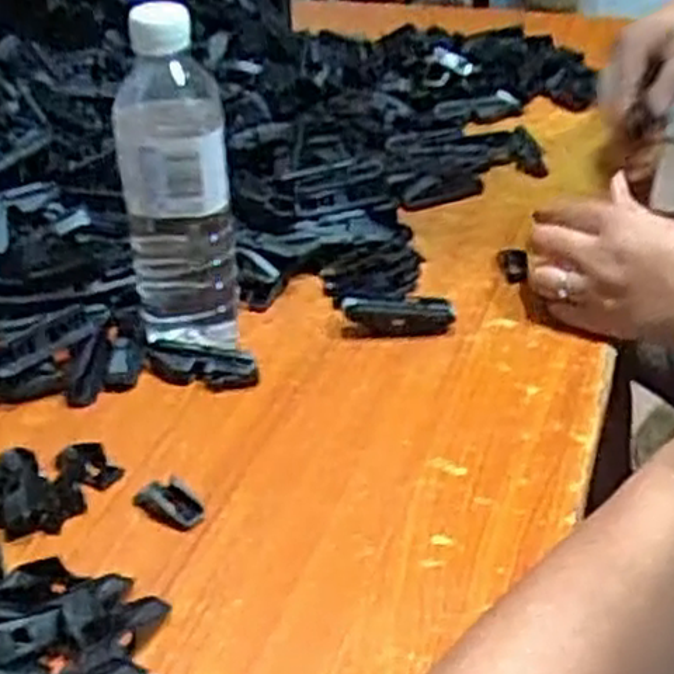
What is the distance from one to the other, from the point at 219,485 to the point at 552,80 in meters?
0.718

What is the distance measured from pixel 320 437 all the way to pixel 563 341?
7.29 inches

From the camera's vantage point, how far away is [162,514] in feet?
1.721

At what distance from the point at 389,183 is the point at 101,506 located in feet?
1.376

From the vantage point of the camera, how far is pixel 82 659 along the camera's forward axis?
435mm

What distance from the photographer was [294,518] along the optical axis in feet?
1.695

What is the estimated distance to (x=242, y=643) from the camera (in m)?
0.454

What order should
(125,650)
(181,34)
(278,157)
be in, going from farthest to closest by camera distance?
(278,157), (181,34), (125,650)

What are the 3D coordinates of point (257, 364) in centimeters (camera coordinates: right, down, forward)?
(-5.0, 1.7, 62.6)

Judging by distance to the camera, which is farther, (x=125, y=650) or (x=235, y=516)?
(x=235, y=516)

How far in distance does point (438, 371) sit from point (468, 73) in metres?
0.527

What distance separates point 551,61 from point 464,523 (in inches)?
28.89

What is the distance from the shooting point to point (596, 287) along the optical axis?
64.4cm

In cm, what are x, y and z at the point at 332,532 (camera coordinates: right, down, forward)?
(-0.2, 10.0, 50.9)

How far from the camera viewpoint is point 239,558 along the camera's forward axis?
1.631 ft

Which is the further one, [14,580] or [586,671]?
[14,580]

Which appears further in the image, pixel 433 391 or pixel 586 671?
pixel 433 391

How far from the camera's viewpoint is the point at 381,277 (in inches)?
28.50

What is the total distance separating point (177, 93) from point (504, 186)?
0.371m

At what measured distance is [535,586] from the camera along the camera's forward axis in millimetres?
346

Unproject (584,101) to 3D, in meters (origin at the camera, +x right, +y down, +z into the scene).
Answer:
(0.256, -0.243, 1.063)

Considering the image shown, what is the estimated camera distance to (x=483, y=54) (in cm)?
110.3

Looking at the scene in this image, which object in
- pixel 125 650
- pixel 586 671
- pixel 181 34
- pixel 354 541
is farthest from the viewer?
pixel 181 34
